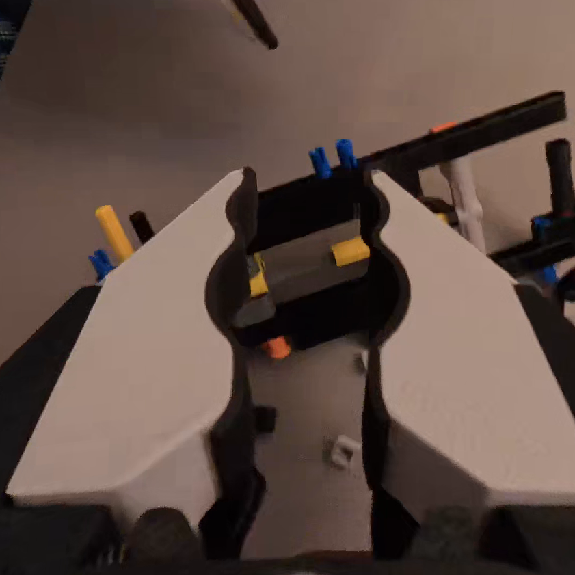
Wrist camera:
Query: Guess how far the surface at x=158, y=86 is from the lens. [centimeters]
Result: About 23.5 cm
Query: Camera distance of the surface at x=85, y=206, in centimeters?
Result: About 22.7 cm
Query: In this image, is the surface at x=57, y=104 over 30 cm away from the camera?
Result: Nope
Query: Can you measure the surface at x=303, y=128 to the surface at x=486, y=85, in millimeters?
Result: About 77 mm
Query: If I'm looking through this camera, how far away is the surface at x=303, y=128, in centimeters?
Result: About 22.1 cm
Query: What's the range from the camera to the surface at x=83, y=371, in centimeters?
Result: About 8.0 cm
